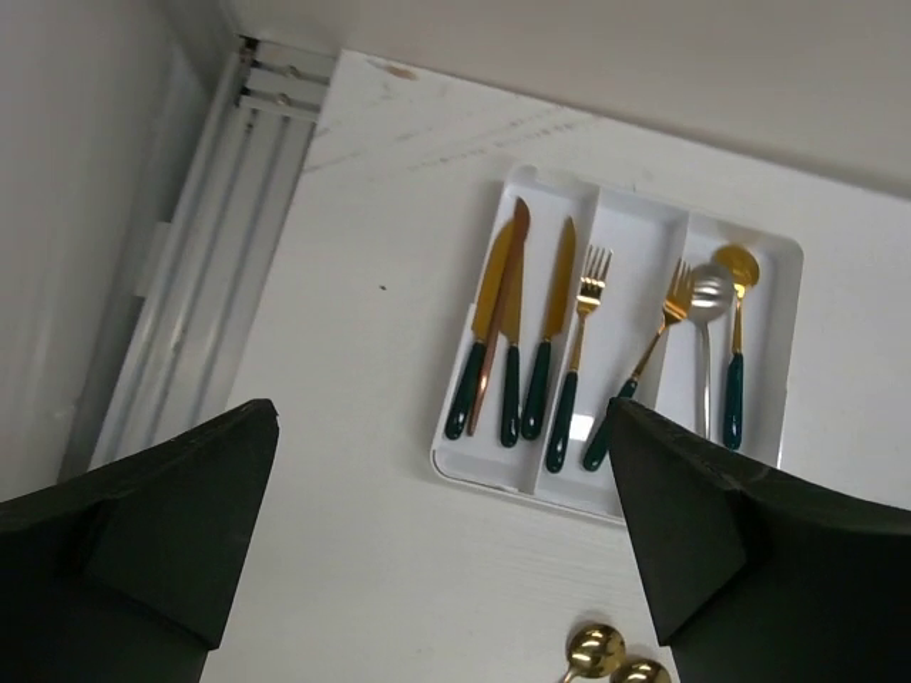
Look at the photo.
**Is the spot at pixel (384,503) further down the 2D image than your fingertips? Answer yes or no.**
Yes.

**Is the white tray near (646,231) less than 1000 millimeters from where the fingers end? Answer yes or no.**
Yes.

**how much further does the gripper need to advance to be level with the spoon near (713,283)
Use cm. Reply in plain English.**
Depth-wise, along the approach, the spoon near (713,283) lies in front of the fingers by 25.6 centimeters.

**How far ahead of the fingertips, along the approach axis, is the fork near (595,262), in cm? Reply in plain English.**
The approach depth from the fingertips to the fork near (595,262) is about 28.3 centimeters.

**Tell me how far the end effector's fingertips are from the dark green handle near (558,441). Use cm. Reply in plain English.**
From the end effector fingertips to the dark green handle near (558,441) it is 31.8 centimeters.

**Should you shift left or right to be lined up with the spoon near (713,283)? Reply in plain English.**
Aligning the TCP with the spoon near (713,283) requires a shift to the right.

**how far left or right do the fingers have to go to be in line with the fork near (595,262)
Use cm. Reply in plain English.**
Lining my fingers up with the fork near (595,262) takes a sideways move of 12.6 centimeters right.

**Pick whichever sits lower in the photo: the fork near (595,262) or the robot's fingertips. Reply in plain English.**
The robot's fingertips are lower in the photo.

